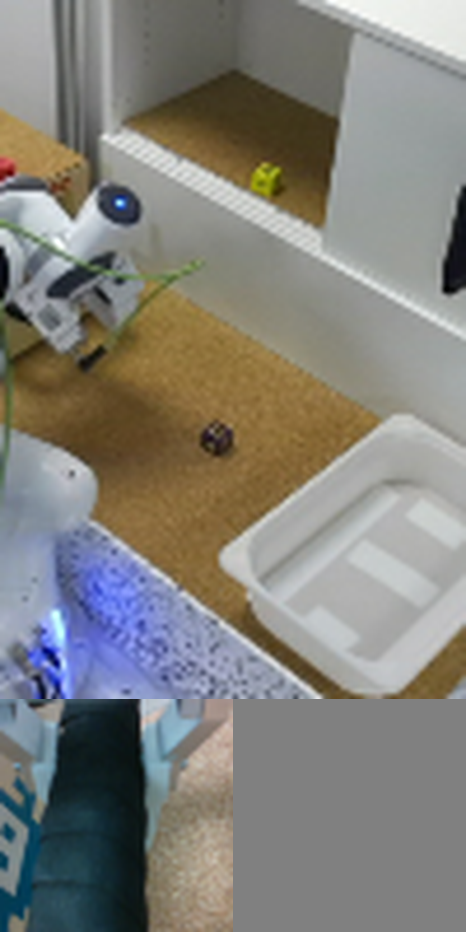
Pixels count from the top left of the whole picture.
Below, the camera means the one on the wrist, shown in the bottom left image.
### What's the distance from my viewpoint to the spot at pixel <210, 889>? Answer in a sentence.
Measured from the camera, the spot at pixel <210, 889> is 0.265 m away.

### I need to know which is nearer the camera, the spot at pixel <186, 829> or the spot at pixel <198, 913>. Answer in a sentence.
The spot at pixel <186, 829> and the spot at pixel <198, 913> differ in depth, and the closer of them is the spot at pixel <198, 913>.

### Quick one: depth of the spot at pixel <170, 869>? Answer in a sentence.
Along the camera's viewing axis, the spot at pixel <170, 869> is 0.289 m out.

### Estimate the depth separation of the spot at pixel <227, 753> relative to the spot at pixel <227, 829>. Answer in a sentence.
Seen from the camera, the spot at pixel <227, 753> lies further off than the spot at pixel <227, 829> by about 0.043 m.

